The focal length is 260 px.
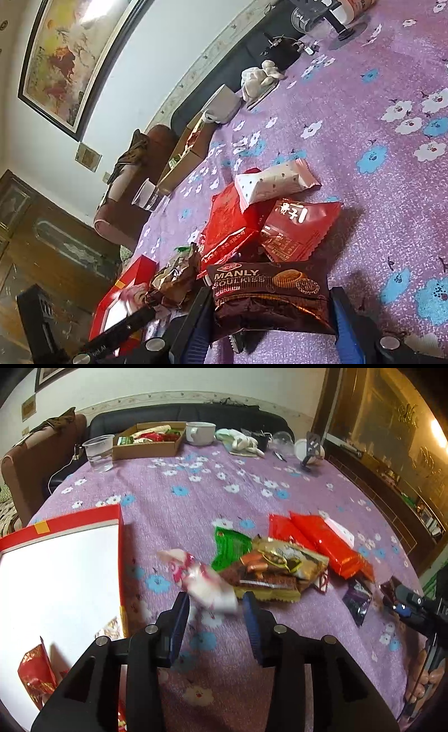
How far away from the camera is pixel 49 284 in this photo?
252.3 cm

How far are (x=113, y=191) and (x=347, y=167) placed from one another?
160.2 centimetres

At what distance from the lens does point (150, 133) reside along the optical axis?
6.515 ft

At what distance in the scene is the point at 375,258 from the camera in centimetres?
11.6

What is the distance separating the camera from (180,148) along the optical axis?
833 millimetres

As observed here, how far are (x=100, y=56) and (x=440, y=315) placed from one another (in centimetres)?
232.0

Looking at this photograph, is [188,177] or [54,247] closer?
[188,177]

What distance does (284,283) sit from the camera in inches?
4.04

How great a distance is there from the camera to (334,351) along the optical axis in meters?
0.100

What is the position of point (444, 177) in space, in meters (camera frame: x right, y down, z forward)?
(0.114, -0.008, 0.104)

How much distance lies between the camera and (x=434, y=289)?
0.077m

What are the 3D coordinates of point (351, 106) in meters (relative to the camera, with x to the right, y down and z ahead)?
(0.117, -0.077, 0.224)

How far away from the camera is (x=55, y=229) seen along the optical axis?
9.622 ft

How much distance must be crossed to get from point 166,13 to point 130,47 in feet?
1.249

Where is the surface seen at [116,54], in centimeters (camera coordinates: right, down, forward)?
(-86.8, -101.4, 177.0)

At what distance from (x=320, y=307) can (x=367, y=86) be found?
8.68 inches

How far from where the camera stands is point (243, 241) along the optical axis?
0.180 metres

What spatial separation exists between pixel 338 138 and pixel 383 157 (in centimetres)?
6.3

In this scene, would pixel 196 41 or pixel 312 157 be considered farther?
pixel 196 41

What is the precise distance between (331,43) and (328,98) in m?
0.195

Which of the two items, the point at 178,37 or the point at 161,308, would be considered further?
the point at 178,37

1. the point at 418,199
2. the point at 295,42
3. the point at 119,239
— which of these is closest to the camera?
the point at 418,199

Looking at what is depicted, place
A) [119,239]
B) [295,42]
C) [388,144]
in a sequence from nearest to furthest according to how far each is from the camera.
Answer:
[388,144] → [295,42] → [119,239]
